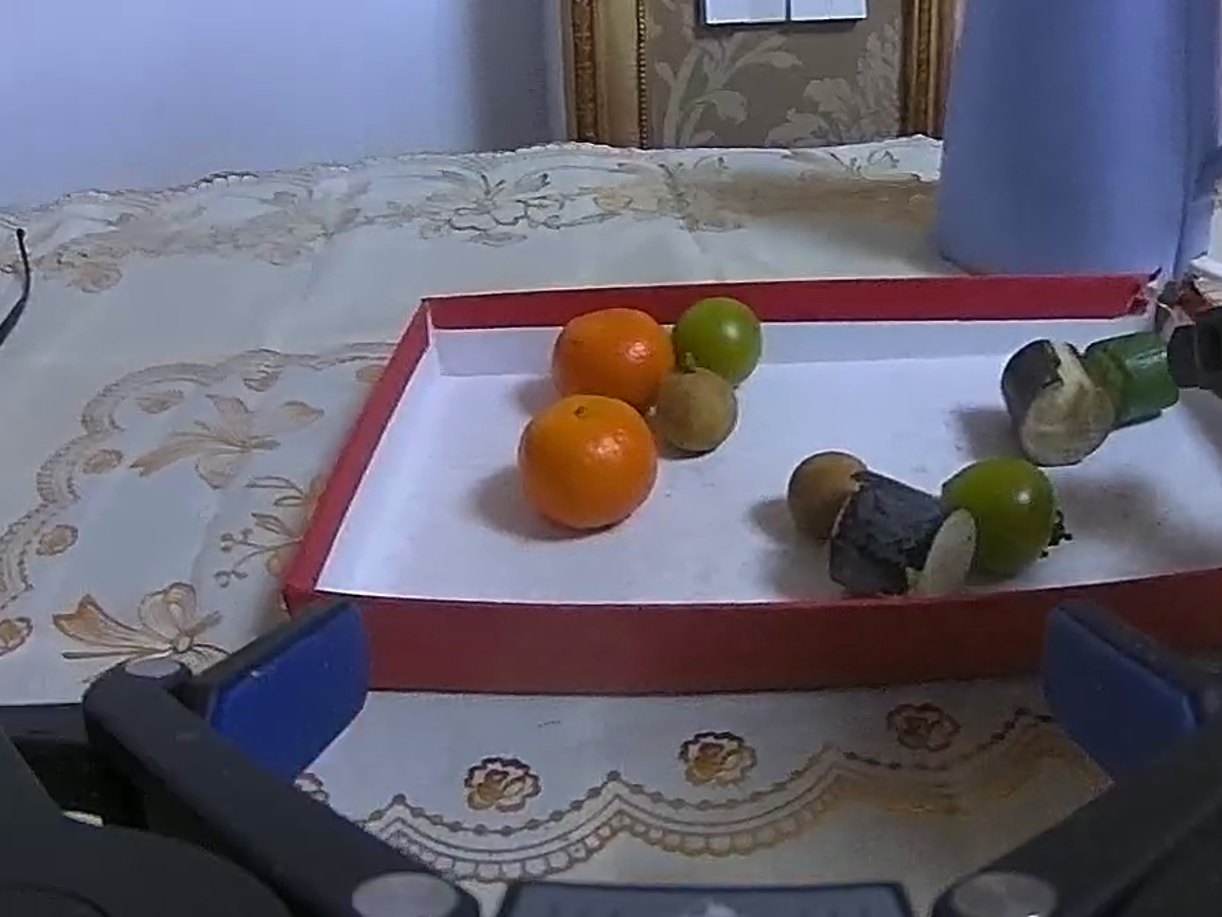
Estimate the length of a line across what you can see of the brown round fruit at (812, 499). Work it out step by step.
Real size ≈ 2.6 cm
Edge pixels: (797, 528), (839, 451)
Size in pixels = √((839 − 797)² + (528 − 451)²) = 88 px
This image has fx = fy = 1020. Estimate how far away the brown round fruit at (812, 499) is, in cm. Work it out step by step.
Distance = focal length × real size / size in pixels = 1020 × 2.6 / 88 = 30.1 cm
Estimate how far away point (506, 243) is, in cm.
54.5
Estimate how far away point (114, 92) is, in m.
0.86
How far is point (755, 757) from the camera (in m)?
0.24
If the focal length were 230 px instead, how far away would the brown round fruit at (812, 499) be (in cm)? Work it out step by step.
Distance = focal length × real size / size in pixels = 230 × 2.6 / 88 = 6.8 cm
